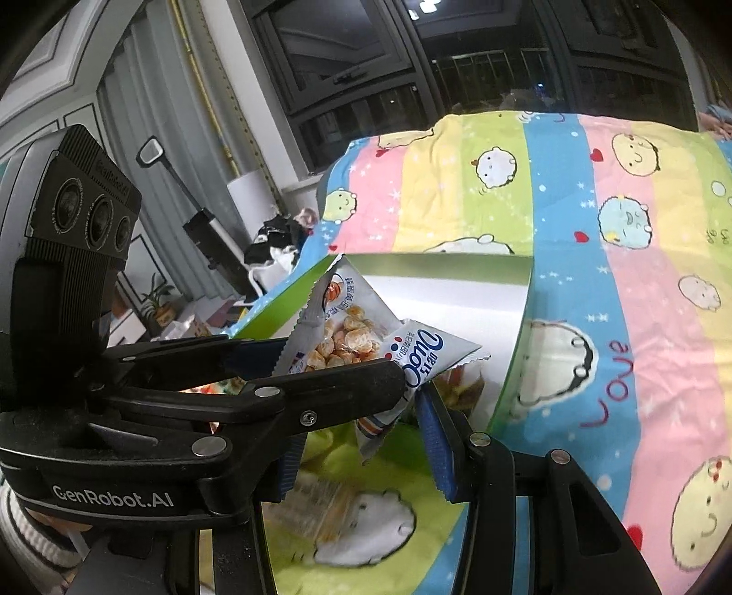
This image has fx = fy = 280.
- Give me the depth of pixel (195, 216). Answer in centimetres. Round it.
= 108
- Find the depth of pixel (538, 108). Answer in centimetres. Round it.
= 72
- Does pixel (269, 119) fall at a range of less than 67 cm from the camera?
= Nope.
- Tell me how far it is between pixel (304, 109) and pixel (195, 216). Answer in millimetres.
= 711
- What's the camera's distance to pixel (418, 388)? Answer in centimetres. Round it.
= 10
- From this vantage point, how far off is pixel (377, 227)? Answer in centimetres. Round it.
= 53
